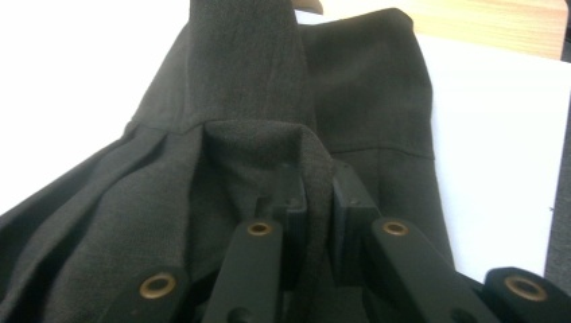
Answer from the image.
is the spot at pixel (414,81) closer than 0.11 m to the camera
True or false?

false

Please report the distance between the lens and the spot at pixel (107,84). Measure in m. Round it.

around 0.30 m

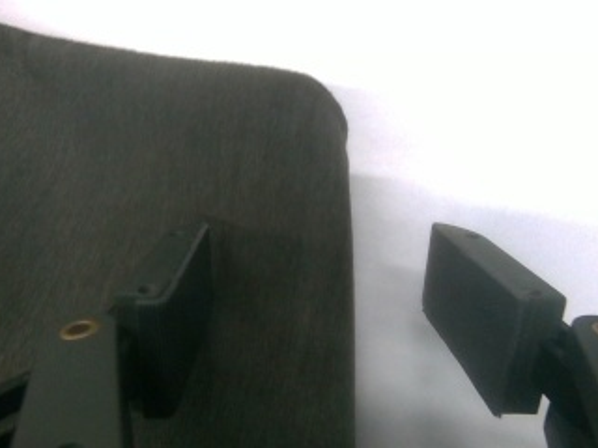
is the cloth located at (73,159) closer than 0.4 m to the camera
True or false?

true

Please report the distance between the lens and the table located at (492,120). Measure in m. Round it.

around 0.14 m

